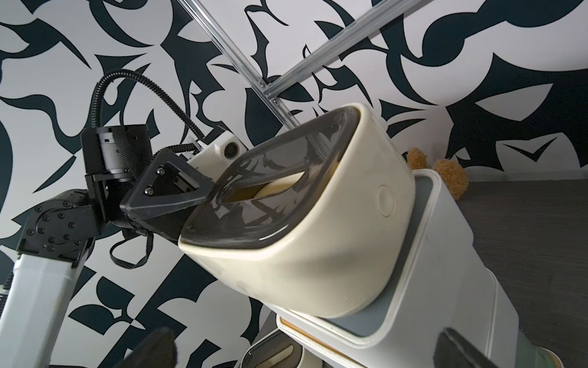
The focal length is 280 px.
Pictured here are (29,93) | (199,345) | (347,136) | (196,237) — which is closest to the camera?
(347,136)

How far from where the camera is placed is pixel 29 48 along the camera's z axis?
62.5cm

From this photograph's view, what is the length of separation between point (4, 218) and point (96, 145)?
0.463m

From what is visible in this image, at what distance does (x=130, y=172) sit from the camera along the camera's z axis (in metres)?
0.338

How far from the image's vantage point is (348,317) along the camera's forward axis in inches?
6.55

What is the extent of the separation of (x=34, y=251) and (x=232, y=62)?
68.1cm

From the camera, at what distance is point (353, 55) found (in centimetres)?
61.6

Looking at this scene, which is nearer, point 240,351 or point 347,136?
point 347,136

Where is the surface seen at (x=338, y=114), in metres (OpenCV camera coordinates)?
(0.028, -0.040, 0.173)

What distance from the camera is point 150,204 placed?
26.1cm

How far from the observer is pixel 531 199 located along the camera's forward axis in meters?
0.505

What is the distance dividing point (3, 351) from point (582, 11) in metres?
0.805

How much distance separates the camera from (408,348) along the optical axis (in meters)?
0.151

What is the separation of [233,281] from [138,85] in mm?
716

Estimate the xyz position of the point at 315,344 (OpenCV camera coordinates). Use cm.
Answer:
(1.9, 13.1, 24.4)

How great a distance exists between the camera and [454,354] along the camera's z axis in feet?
0.267

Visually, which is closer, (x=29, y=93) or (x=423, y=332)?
(x=423, y=332)

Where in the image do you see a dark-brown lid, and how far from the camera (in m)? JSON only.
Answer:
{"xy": [300, 209], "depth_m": 0.138}
